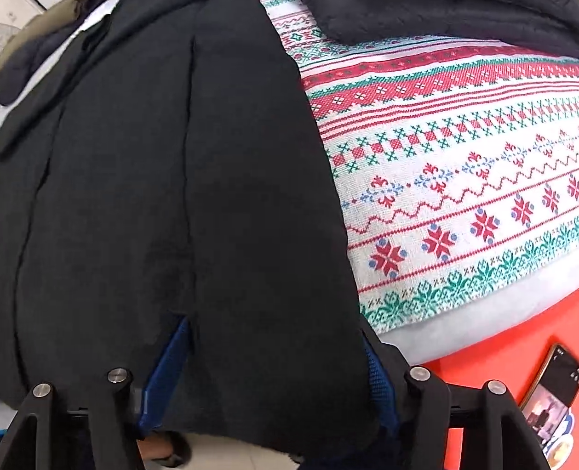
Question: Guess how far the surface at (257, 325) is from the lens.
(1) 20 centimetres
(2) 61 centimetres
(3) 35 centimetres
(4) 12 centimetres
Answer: 4

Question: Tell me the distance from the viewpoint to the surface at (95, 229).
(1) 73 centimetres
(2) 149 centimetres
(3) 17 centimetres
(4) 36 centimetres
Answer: 3

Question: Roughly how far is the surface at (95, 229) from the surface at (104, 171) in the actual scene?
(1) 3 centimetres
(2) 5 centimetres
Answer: 2

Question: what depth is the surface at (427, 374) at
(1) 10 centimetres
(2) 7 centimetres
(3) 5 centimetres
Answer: 2

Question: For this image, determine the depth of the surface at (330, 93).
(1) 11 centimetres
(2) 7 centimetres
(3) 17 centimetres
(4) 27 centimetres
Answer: 3

